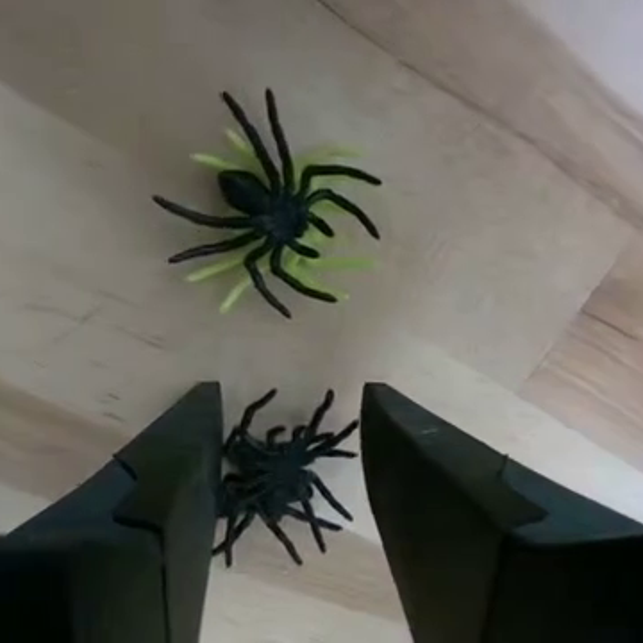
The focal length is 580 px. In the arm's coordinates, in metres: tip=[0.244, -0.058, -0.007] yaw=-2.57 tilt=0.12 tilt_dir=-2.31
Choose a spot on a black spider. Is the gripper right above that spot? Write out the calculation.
Black spider: pixel (274, 204)
Spot straight below the gripper: (301, 407)
Error right in the image ≈ -0.006 m
Error up in the image ≈ 0.040 m
Image right, in the arm's axes = (cos(yaw), sin(yaw)) = (cos(-2.57), sin(-2.57)) = (-0.841, -0.541)
Image up, in the arm's axes = (-sin(yaw), cos(yaw)) = (0.541, -0.841)
Move = error right × image right + error up × image up = -0.006 × (-0.841, -0.541) + 0.040 × (0.541, -0.841) = (0.027, -0.030) m
New position = tip + move = (0.244, -0.058) + (0.027, -0.030) = (0.271, -0.088) m
Distance to move = √(0.027² + (-0.030)²) = 0.040 m
Lined up (within 0.02 m)? 0.040 ≥ 0.02, so no
